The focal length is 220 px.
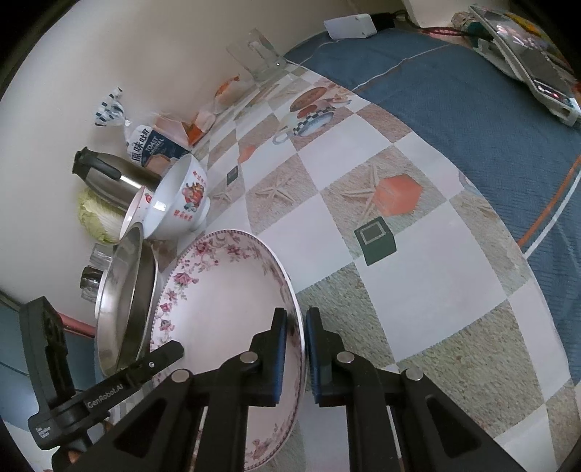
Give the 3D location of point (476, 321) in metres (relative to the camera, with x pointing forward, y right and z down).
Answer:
(0.077, 0.087, 0.031)

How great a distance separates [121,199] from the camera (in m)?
0.455

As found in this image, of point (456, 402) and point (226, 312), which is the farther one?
point (226, 312)

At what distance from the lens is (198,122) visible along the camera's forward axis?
15.49 inches

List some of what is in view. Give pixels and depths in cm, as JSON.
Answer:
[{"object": "counter", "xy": [363, 225], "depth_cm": 13.1}]

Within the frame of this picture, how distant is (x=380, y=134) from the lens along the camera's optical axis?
146mm

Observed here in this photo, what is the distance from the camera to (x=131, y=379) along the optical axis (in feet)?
0.359

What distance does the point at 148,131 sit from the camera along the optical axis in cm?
35.3

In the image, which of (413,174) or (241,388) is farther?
(413,174)

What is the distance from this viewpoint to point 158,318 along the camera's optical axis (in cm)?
18.9

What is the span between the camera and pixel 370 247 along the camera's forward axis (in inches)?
4.86

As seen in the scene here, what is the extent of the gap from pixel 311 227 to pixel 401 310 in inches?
3.23

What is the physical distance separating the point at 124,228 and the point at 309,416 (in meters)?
0.463

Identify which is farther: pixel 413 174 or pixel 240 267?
pixel 240 267

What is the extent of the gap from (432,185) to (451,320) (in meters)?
0.078

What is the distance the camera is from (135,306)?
0.182 m

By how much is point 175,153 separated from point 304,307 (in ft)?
1.599

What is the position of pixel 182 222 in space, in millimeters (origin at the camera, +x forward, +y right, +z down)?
(213, -119, -35)
